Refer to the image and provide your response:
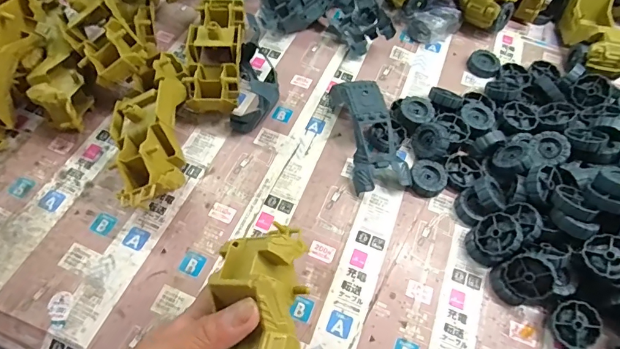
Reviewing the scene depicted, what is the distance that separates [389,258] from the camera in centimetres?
39.1

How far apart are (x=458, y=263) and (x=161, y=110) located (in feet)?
1.037

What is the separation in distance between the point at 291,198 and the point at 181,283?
0.128 meters

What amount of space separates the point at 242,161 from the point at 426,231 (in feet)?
0.652

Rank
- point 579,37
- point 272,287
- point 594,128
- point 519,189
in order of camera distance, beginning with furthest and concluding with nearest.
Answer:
point 579,37
point 594,128
point 519,189
point 272,287

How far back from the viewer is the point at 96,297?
35.4cm

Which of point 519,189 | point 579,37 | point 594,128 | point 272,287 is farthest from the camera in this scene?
point 579,37

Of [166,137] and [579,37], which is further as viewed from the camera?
[579,37]

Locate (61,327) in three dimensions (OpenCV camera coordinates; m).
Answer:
(-0.205, 0.126, 0.342)

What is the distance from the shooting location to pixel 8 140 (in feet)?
1.421

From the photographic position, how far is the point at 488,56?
0.532 m

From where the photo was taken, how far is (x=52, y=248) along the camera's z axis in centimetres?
37.6

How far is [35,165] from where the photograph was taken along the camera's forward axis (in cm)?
42.4

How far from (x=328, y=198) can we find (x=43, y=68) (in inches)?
12.54

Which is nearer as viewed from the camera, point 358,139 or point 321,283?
point 321,283

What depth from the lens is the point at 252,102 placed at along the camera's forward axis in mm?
480

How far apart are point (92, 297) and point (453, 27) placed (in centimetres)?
51.8

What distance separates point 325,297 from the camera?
36.8 cm

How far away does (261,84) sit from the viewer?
425mm

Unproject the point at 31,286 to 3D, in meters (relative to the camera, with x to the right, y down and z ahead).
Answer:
(-0.240, 0.097, 0.357)

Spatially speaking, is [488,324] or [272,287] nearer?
[272,287]

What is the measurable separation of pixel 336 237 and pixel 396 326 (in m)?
0.094

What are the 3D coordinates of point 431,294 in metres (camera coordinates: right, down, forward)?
(0.111, 0.109, 0.379)
